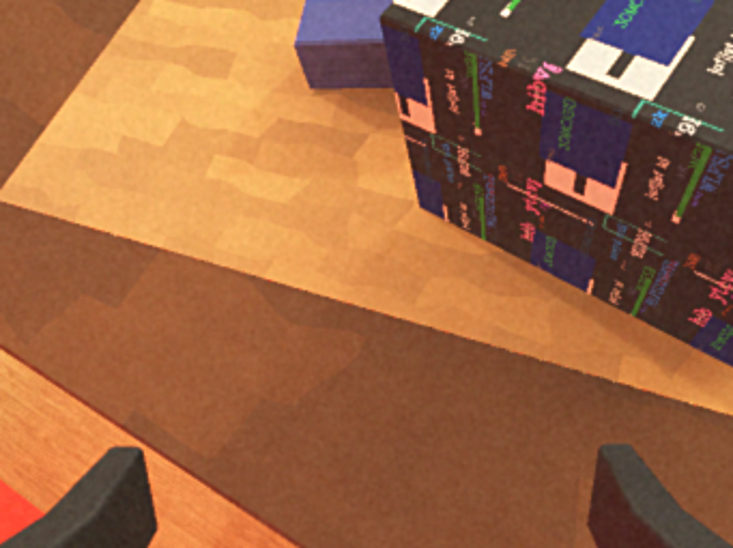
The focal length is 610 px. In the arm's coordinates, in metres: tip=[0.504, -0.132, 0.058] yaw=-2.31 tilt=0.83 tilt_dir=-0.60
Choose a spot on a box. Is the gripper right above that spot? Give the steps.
Box: pixel (686, 104)
Spot straight below the gripper: (438, 545)
Offset right in the image ≈ 0.074 m
Offset up in the image ≈ 0.095 m
Image right, in the arm's axes = (cos(yaw), sin(yaw)) = (cos(-2.31), sin(-2.31)) = (-0.674, -0.739)
Image up, in the arm's axes = (-sin(yaw), cos(yaw)) = (0.739, -0.674)
Move = offset right × image right + offset up × image up = 0.074 × (-0.674, -0.739) + 0.095 × (0.739, -0.674) = (0.020, -0.119) m
Goal = tip + move = (0.504, -0.132) + (0.020, -0.119) = (0.524, -0.251) m
Length of the move = √(0.020² + (-0.119)²) = 0.121 m
Lined up (within 0.02 m)? 0.121 ≥ 0.02, so no
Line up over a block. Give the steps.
Block: pixel (345, 41)
Spot straight below the gripper: (438, 545)
Offset right in the image ≈ -0.035 m
Offset up in the image ≈ 0.216 m
Image right, in the arm's axes = (cos(yaw), sin(yaw)) = (cos(-2.31), sin(-2.31)) = (-0.674, -0.739)
Image up, in the arm's axes = (-sin(yaw), cos(yaw)) = (0.739, -0.674)
Move = offset right × image right + offset up × image up = -0.035 × (-0.674, -0.739) + 0.216 × (0.739, -0.674) = (0.183, -0.120) m
Goal = tip + move = (0.504, -0.132) + (0.183, -0.120) = (0.687, -0.252) m
Length of the move = √(0.183² + (-0.120)²) = 0.219 m
Lined up already (within 0.02 m)? 0.219 ≥ 0.02, so no
